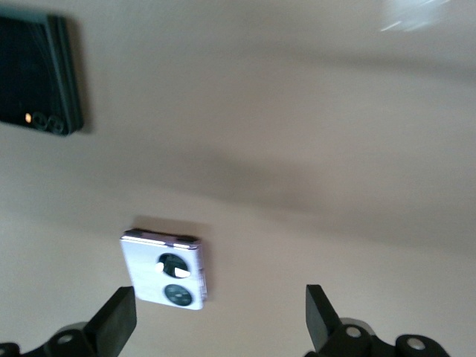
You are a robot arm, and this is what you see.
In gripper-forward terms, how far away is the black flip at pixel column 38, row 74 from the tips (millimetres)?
48 mm

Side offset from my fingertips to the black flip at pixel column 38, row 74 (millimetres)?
132 mm to the left

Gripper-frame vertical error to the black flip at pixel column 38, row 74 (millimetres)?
134 mm up

